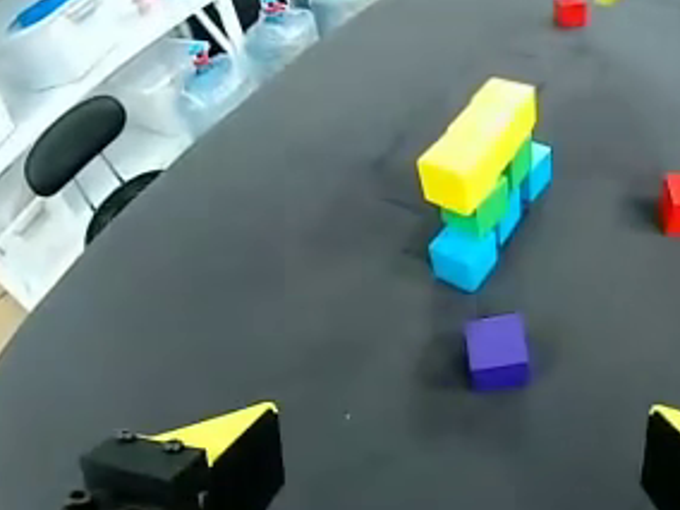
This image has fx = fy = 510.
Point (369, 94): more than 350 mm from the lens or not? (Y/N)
Y.
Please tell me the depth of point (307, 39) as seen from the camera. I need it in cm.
162.6 cm.
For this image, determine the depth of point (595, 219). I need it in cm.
31.3 cm.
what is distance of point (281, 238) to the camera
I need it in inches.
15.2 in.
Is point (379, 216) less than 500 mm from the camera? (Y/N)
Y.
